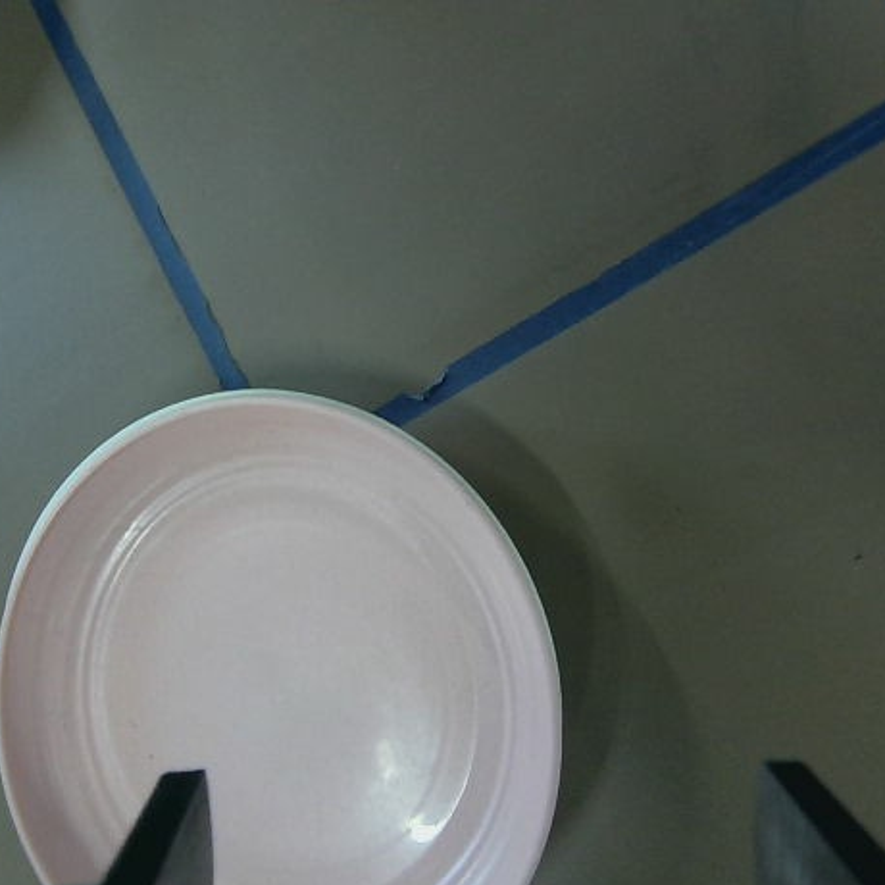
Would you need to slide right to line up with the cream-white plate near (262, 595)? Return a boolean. False
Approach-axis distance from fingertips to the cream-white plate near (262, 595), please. Looks like 15.3 cm.
